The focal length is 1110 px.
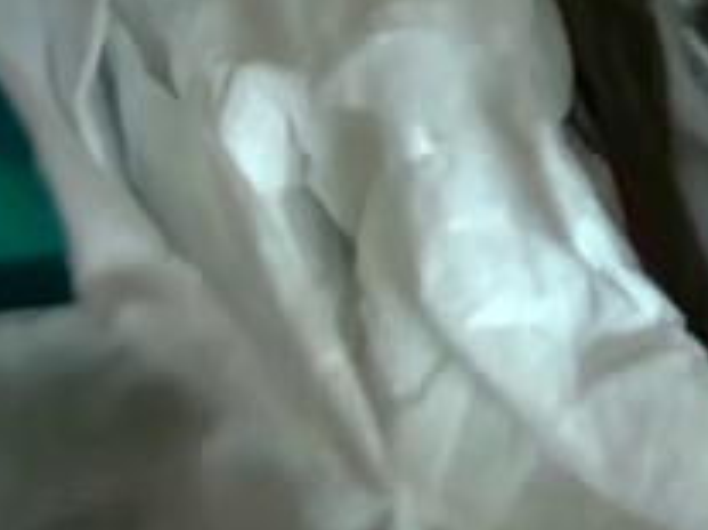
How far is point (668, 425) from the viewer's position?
7.1 centimetres

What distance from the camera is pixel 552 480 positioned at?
0.071 metres

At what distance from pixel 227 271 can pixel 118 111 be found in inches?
0.50

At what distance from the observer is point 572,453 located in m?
0.071

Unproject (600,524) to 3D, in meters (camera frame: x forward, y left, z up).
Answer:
(0.071, -0.016, -0.017)

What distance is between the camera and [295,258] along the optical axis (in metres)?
0.073

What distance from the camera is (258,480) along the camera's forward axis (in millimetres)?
71

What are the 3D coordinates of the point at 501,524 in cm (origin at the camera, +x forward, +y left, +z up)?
(7.1, -1.0, -1.7)

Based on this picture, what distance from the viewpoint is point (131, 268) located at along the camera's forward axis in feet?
0.246

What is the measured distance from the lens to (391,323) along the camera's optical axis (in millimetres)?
72

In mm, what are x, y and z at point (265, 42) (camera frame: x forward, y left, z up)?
(73, 5, 14)

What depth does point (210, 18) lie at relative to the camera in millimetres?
73

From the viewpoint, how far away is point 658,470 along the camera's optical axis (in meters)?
0.071
